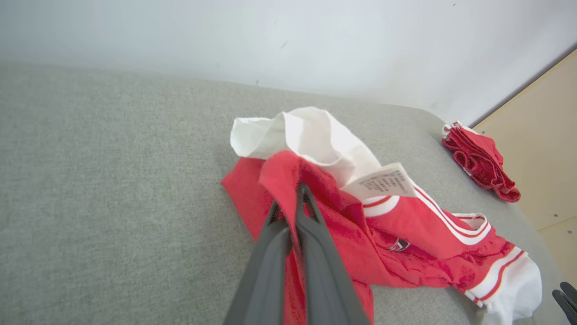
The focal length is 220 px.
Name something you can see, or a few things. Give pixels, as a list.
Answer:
- beige panel [540, 153]
- white care label [383, 183]

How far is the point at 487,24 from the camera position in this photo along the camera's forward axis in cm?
59.1

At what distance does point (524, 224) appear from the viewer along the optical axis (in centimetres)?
38.4

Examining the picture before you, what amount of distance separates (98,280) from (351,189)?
14.4cm

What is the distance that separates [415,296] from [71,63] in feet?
1.771

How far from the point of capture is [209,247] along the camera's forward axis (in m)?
0.146

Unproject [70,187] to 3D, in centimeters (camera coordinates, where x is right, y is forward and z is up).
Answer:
(-14.0, 13.7, -2.0)

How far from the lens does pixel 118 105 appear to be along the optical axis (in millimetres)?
195

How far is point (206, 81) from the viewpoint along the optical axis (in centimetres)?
27.0

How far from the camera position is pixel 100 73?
0.711 feet

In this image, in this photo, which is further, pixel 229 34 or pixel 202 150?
pixel 229 34

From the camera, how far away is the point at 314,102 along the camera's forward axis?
342 mm

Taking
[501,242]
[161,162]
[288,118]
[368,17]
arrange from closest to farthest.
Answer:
1. [288,118]
2. [161,162]
3. [501,242]
4. [368,17]

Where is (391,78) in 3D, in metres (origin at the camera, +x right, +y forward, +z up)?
(0.308, 0.649, 0.228)

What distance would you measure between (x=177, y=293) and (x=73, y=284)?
0.173 feet

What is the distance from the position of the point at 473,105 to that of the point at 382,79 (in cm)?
70.0

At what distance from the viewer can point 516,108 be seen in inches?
42.17

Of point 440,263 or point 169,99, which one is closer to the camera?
point 440,263
